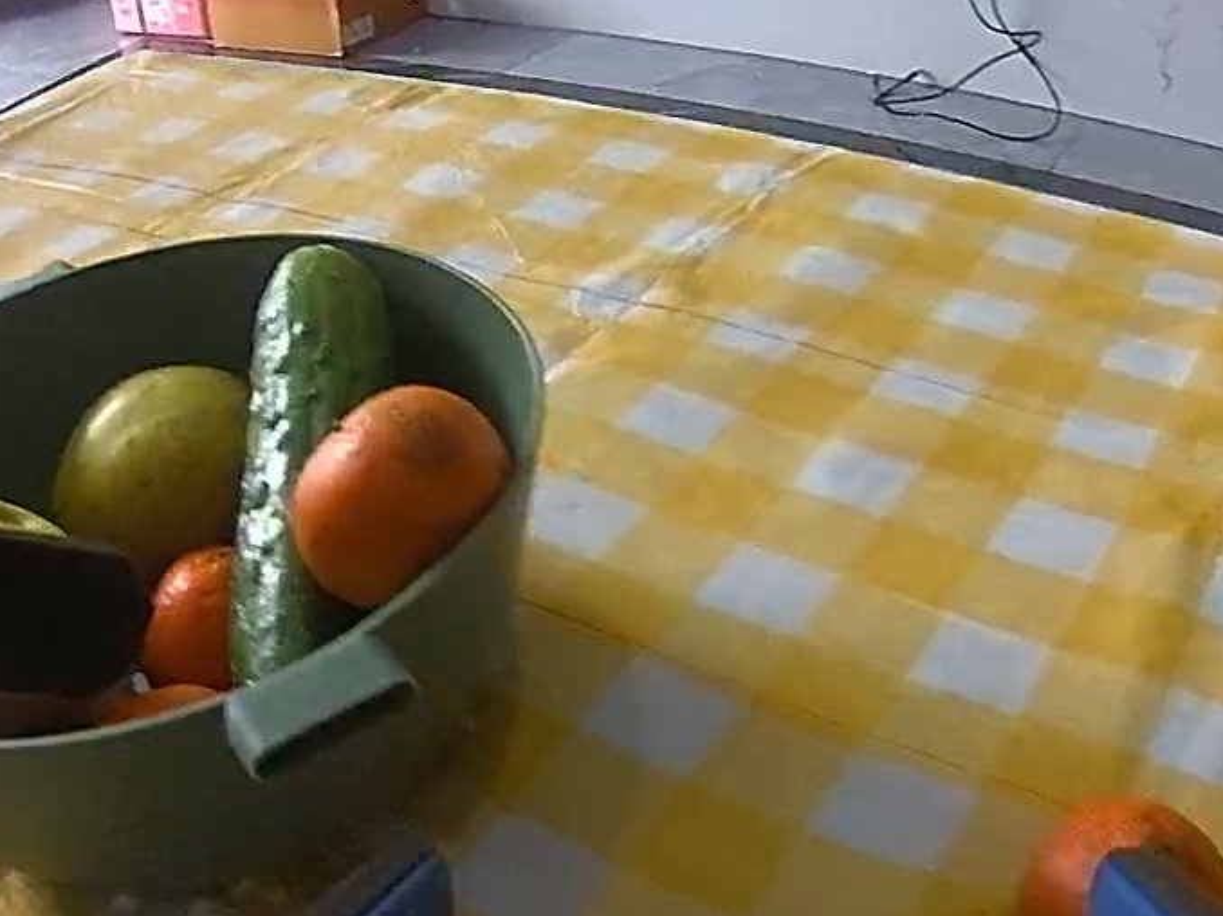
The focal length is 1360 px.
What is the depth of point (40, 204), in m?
0.58
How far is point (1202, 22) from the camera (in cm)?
153.3
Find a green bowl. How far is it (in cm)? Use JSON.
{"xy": [177, 801], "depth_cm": 22.9}
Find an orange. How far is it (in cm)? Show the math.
Pixel: (408, 467)
Edge pixels: (305, 568), (475, 408)
Apparent size = √((475 - 305)² + (568 - 408)²) = 233 px
Real size ≈ 4.7 cm
Distance = focal length · real size / apparent size = 1360 · 4.7 / 233 = 27.4 cm
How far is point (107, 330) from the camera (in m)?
0.35
